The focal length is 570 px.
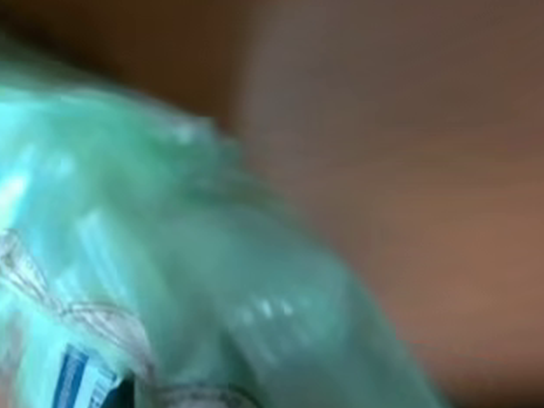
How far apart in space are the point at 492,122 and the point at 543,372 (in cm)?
18.9

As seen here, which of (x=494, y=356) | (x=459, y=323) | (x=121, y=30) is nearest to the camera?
(x=121, y=30)

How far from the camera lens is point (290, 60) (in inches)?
3.37

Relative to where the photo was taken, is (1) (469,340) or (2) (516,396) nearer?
(1) (469,340)

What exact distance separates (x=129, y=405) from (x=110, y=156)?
0.127 feet

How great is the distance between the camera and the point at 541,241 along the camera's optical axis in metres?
0.147

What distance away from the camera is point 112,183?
9.0cm

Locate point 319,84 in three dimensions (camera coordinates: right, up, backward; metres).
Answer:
(0.007, 0.019, -0.091)

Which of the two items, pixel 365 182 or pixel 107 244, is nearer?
pixel 107 244

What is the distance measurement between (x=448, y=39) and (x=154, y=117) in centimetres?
4.5

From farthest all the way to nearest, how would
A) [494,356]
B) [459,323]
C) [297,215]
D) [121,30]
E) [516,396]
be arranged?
[516,396], [494,356], [459,323], [297,215], [121,30]

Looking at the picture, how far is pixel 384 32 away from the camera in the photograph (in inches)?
3.29

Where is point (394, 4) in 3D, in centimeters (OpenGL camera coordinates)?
(1.6, 2.7, -7.9)

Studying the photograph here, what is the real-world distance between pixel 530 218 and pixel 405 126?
51mm

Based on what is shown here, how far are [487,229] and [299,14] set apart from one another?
0.081m

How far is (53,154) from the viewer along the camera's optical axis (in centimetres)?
8.8

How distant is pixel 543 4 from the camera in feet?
0.272

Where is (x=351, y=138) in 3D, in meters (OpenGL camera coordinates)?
(0.013, 0.011, -0.104)

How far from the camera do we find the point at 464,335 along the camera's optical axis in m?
0.207

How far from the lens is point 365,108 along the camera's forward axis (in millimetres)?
97

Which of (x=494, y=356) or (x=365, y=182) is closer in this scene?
(x=365, y=182)

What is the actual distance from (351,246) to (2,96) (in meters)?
0.088

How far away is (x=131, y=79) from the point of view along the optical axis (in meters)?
0.085
